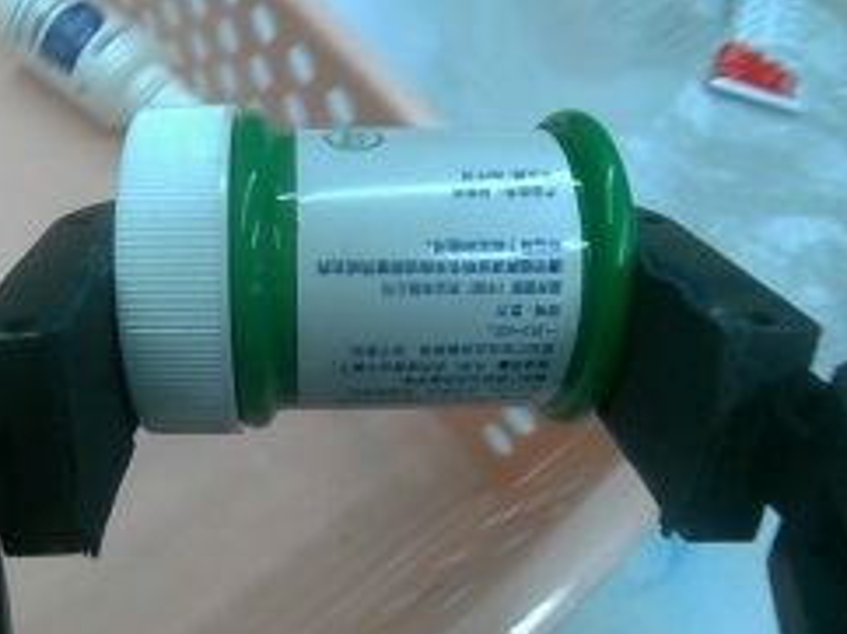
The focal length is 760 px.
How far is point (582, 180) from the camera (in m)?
0.09
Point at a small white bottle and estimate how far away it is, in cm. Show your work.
Position in the image: (99, 61)
Edges: (61, 93), (118, 17)
Size in pixels = sqrt((118 - 61)**2 + (93 - 17)**2) = 95 px
Physical size ~ 2.8 cm
Depth = focal length * physical size / size in pixels = 760 * 2.8 / 95 = 22.4 cm
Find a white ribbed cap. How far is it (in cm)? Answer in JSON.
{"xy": [173, 257], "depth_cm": 8.6}
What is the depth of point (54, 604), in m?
0.18
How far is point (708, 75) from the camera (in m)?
0.27
